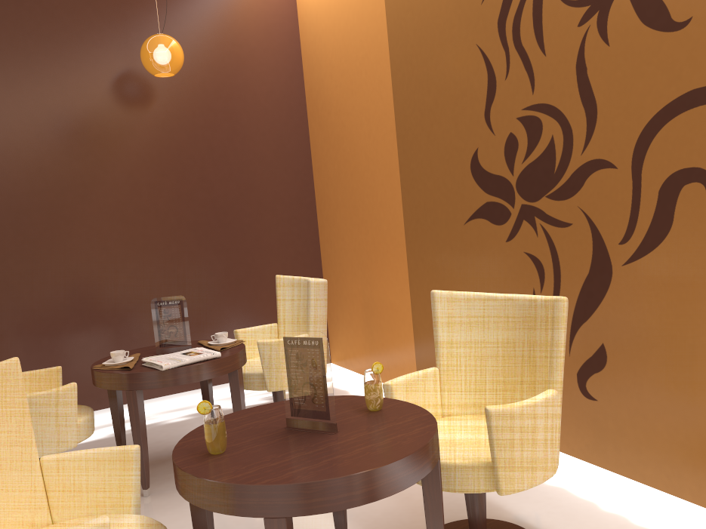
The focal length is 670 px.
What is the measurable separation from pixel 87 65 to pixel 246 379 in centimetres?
269

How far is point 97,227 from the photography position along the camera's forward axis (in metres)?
5.07

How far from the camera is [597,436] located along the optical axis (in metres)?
3.13

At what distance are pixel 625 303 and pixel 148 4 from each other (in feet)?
13.9

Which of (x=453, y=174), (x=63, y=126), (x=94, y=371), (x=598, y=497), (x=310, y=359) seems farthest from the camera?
(x=63, y=126)

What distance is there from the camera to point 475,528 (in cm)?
266

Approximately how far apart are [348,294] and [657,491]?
298cm

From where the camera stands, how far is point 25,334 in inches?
189

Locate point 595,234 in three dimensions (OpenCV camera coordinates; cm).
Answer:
(109, -14, 301)

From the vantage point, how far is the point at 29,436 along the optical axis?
7.21ft

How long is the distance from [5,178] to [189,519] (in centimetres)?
291

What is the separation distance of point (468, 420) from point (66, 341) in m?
3.36

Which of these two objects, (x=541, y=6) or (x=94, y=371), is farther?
(x=94, y=371)

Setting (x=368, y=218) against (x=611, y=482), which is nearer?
(x=611, y=482)

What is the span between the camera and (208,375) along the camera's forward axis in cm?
358

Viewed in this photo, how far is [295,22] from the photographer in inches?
228

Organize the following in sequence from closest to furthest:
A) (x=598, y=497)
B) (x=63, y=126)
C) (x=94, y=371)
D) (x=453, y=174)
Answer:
(x=598, y=497), (x=94, y=371), (x=453, y=174), (x=63, y=126)

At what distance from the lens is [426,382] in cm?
294

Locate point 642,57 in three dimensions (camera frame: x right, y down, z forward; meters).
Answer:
(1.16, -0.83, 2.68)

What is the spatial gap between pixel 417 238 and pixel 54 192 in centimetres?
268

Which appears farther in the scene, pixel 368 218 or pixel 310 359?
pixel 368 218

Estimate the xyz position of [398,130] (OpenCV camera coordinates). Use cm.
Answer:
(30, -89, 448)

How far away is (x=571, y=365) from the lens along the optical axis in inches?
128
